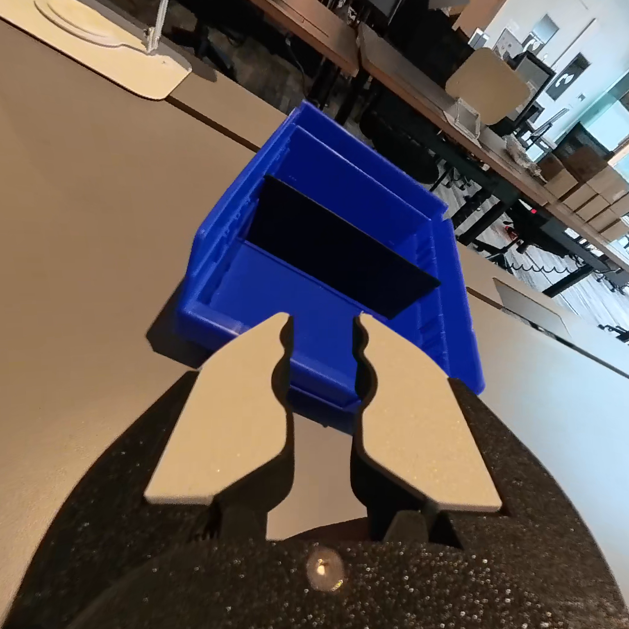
Query: Find out if the point at column 511, row 107 is farther than 400 cm from the camera
Result: no
Query: Is it the point at column 368, row 398 or the point at column 171, row 485 that's closer to the camera?
Result: the point at column 171, row 485
Query: If you stretched a string from the point at column 29, row 47 straight to the point at column 253, row 76, how long would it be?
Result: 284.3 cm
Query: Verify: the point at column 253, row 76 has smaller depth from the camera than the point at column 162, row 428.
Result: no
Query: What distance separates the point at column 29, row 47 from the camera?
Result: 36.3 cm
Query: What's the camera depth reading for the point at column 67, row 62?
Result: 38.0 cm
